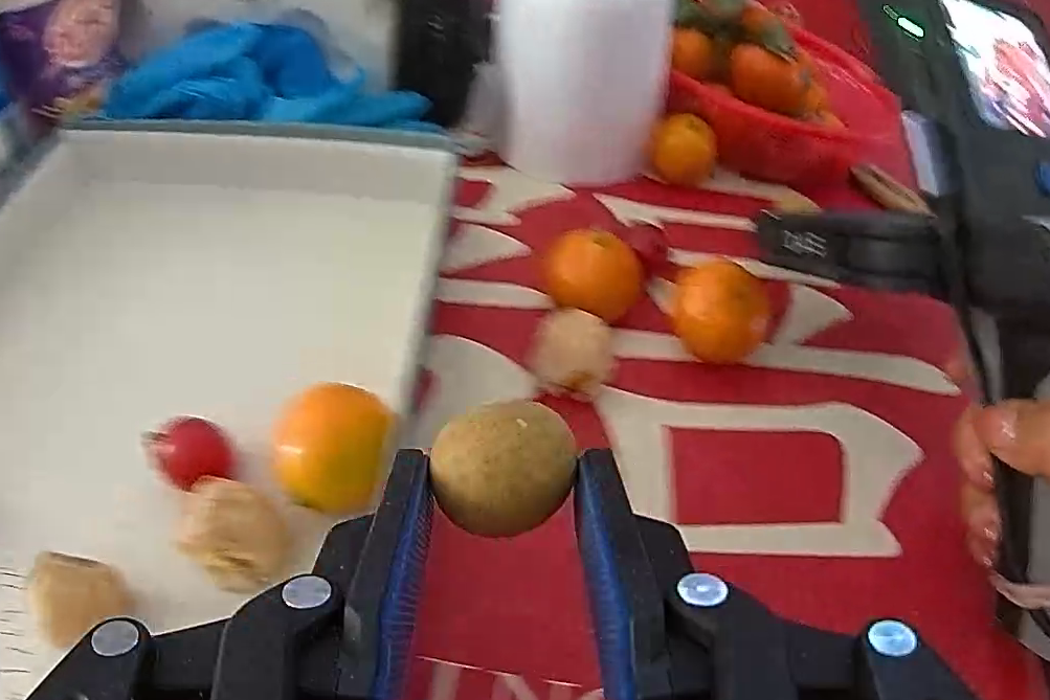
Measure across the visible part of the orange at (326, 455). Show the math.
Actual size ≈ 3.6 cm
Edge pixels: (314, 509), (343, 384)
Size in pixels = √((343 − 314)² + (509 − 384)²) = 128 px
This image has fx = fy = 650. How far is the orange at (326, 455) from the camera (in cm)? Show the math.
Distance from the camera = focal length × actual size ÷ size in pixels = 650 × 3.6 ÷ 128 = 18.3 cm
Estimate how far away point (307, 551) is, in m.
0.172
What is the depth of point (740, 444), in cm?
21.1
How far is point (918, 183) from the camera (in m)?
0.149
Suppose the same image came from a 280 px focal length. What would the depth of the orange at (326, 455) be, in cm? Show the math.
Distance from the camera = focal length × actual size ÷ size in pixels = 280 × 3.6 ÷ 128 = 7.9 cm
